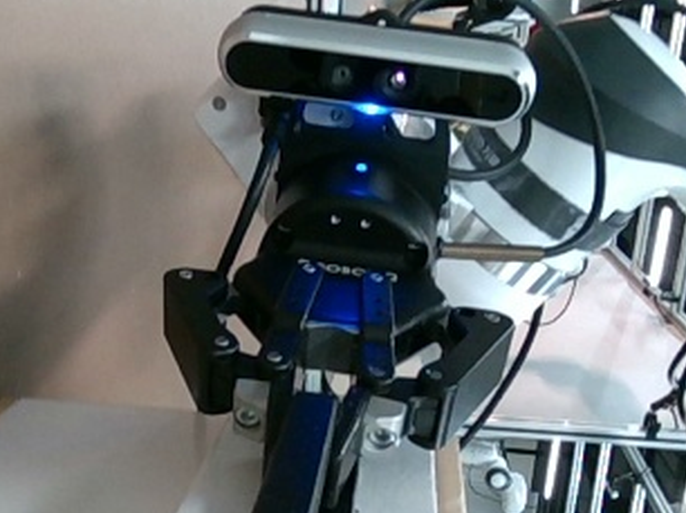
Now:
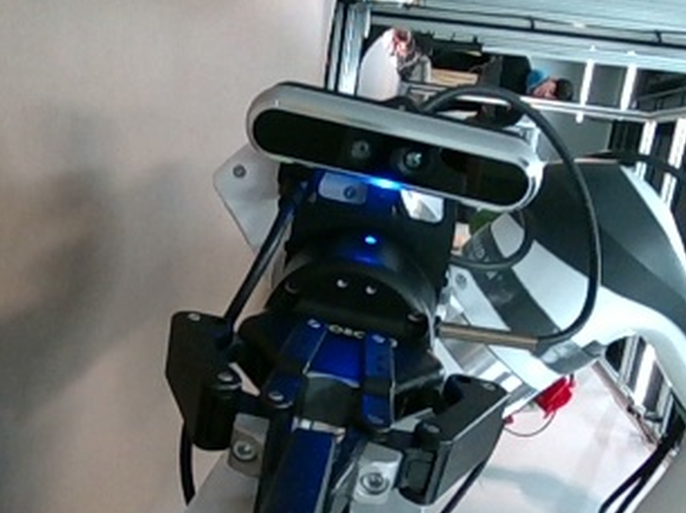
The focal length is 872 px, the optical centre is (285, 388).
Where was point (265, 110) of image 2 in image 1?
moved
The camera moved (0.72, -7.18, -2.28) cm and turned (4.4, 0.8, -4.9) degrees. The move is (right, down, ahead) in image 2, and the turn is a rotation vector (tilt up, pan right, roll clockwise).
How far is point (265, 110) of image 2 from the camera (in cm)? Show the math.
Match in image 1: it moved, so can't triangulate
Estimated depth ~ 30.1 cm
